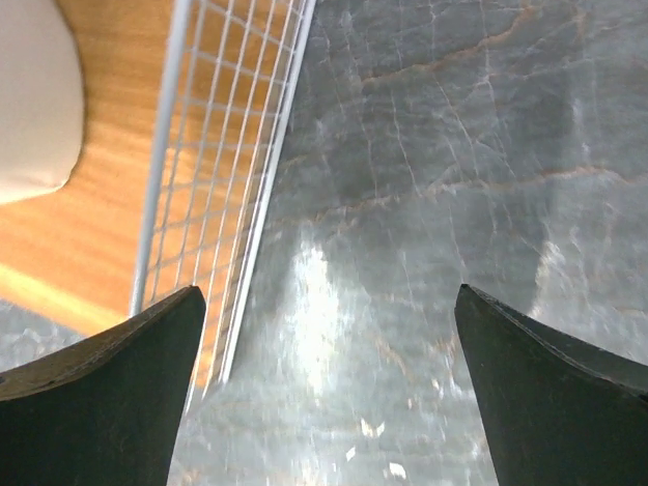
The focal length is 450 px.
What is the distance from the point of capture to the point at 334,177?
7.48 inches

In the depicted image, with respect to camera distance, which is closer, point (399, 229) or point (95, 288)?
point (399, 229)

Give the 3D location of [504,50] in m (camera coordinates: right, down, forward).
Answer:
(0.066, -0.070, 0.160)

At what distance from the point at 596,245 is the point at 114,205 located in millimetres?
207

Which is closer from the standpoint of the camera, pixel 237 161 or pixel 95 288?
pixel 237 161

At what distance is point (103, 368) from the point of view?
0.086m

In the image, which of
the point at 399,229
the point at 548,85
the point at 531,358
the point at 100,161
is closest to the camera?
the point at 531,358

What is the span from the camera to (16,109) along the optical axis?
0.168 metres

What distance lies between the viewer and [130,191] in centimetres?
20.7

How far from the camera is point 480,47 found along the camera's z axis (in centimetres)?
16.2

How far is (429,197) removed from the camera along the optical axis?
180 mm

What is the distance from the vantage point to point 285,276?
20.7cm

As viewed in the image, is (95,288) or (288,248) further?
(95,288)

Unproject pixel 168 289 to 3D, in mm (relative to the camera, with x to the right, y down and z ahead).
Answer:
(-74, 22, 214)

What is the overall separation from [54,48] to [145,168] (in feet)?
0.190

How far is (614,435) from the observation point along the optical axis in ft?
0.214

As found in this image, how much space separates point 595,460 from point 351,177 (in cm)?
13.7

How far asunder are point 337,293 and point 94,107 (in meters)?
0.138

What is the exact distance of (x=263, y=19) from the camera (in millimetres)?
171

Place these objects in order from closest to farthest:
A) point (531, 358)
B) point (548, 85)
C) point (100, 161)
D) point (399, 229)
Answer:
point (531, 358) < point (548, 85) < point (399, 229) < point (100, 161)

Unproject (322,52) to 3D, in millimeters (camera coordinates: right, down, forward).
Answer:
(0, -77, 180)

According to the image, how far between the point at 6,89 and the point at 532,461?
0.662 ft

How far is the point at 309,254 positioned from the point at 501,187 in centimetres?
8.5
